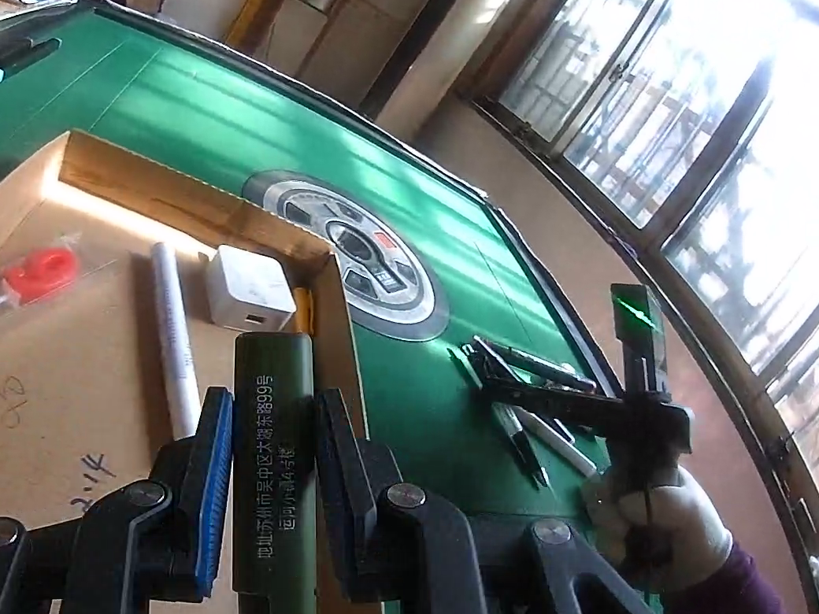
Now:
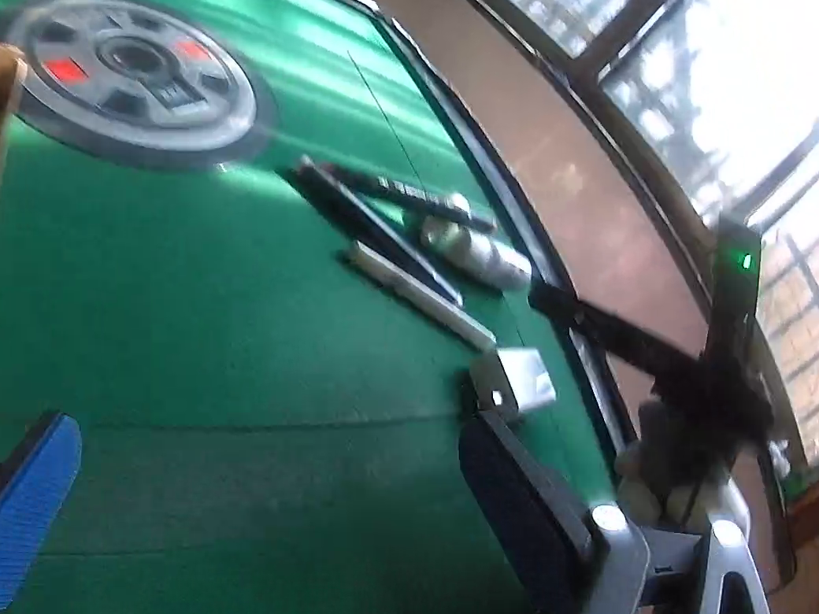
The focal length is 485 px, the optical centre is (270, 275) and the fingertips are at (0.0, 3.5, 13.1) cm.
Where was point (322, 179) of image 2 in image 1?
[486, 351]
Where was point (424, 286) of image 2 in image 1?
[553, 430]
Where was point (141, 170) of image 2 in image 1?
[383, 336]
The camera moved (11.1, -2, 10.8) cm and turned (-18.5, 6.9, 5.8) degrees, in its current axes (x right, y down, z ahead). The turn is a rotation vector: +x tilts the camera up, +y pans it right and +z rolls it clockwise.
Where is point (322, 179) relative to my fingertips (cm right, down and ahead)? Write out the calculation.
Match in image 1: (486, 351)
Lens distortion: too large to triangulate
Depth ≈ 31.7 cm
Right of the camera ≈ 3.5 cm
Down from the camera ≈ -6.4 cm
Offset = (right, down, depth) - fingertips = (3.5, -6.4, 31.7) - (0.0, 3.5, 13.1) = (3.5, -9.9, 18.6) cm
Between the fingers? no
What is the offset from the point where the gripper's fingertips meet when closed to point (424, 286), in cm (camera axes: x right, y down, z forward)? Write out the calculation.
Match in image 1: (553, 430)
Lens distortion: too large to triangulate
Depth ≈ 30.6 cm
Right of the camera ≈ 10.1 cm
Down from the camera ≈ 0.7 cm
Offset = (right, down, depth) - fingertips = (10.1, 0.7, 30.6) - (0.0, 3.5, 13.1) = (10.1, -2.8, 17.5) cm
Between the fingers? no
